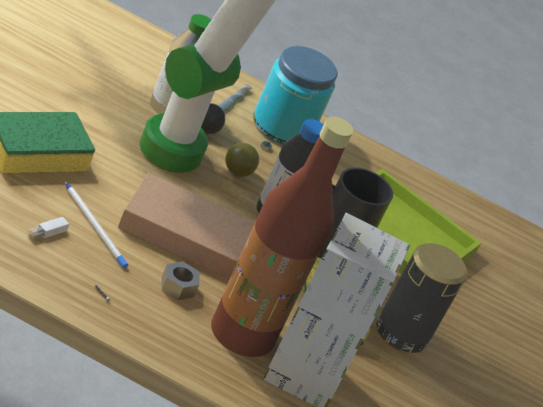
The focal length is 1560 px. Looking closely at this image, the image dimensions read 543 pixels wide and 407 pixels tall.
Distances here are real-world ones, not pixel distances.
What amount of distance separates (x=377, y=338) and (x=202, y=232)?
240 millimetres

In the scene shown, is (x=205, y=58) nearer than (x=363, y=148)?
Yes

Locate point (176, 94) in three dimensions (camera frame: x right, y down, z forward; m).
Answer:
(-0.114, -0.131, 1.866)

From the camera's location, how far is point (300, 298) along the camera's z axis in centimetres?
182.4

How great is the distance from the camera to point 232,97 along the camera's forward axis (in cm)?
208.0

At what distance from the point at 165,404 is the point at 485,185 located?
4.182ft

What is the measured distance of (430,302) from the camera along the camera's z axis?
1.759 meters

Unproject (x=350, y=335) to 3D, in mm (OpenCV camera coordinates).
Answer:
(83, 138, 1628)

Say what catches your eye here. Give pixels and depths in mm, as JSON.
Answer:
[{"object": "nut", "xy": [180, 281], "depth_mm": 1742}, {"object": "sponge", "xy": [43, 142], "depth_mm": 1823}]

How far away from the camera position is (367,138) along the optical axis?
6.997 ft

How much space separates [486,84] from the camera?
4260 millimetres

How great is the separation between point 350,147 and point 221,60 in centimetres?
32.9

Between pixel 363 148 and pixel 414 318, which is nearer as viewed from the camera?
pixel 414 318

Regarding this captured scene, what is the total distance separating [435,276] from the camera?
5.711ft

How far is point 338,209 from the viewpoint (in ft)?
6.039

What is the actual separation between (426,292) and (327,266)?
0.202 m

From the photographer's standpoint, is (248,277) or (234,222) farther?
(234,222)

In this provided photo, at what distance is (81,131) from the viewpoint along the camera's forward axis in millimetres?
1864
